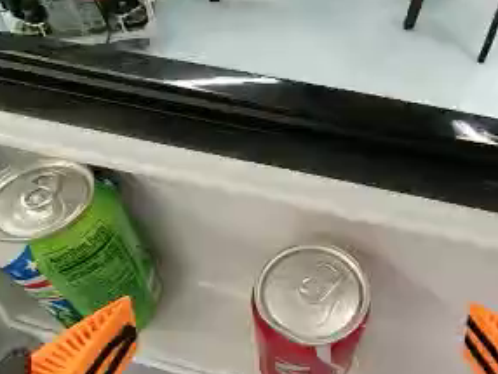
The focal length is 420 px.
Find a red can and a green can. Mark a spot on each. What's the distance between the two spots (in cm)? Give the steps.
Red can: at (310, 303), depth ≈ 19.0 cm
Green can: at (51, 207), depth ≈ 19.7 cm
Difference across the image ≈ 13.1 cm
Depth difference = 19.7 - 19.0 = 0.7 cm
Distance = √(difference across the image² + depth difference²) = √(13.1² + 0.7²) = 13.1 cm
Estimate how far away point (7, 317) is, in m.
0.26
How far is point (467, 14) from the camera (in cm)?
185.5
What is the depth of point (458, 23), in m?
1.81
